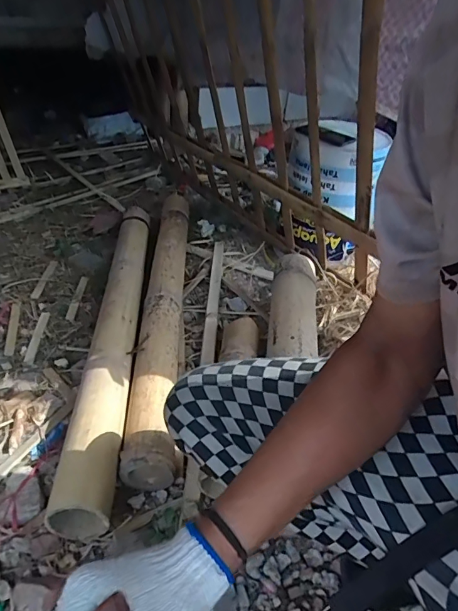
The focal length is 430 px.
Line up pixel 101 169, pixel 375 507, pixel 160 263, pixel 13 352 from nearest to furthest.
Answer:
pixel 375 507 → pixel 13 352 → pixel 160 263 → pixel 101 169

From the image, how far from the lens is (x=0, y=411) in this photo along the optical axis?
80.6 centimetres

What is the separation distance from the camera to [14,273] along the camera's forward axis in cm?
109.7

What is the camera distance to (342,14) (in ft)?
3.99

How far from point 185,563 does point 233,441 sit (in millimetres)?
190

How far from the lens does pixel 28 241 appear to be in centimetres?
120.7

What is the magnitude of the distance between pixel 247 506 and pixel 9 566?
1.534ft

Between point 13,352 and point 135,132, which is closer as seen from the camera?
point 13,352

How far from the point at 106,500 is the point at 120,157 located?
68.59 inches

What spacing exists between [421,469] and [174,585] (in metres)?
0.24

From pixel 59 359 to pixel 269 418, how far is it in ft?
1.95

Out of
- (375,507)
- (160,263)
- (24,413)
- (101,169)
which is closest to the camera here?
(375,507)

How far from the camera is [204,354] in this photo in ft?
3.22

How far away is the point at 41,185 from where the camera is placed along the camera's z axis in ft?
4.94

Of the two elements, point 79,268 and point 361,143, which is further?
point 79,268

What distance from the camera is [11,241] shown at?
1.18 metres

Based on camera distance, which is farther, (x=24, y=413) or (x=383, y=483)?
(x=24, y=413)

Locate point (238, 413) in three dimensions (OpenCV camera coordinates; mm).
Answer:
(11, 124, 495)

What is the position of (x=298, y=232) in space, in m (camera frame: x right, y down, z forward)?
(0.206, -0.217, 1.278)

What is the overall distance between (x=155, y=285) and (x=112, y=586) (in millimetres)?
796

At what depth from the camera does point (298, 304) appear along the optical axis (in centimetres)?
93.5

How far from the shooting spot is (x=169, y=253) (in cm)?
117.9

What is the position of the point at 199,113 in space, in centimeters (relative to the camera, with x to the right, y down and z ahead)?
(-16.6, -107.0, 239.7)
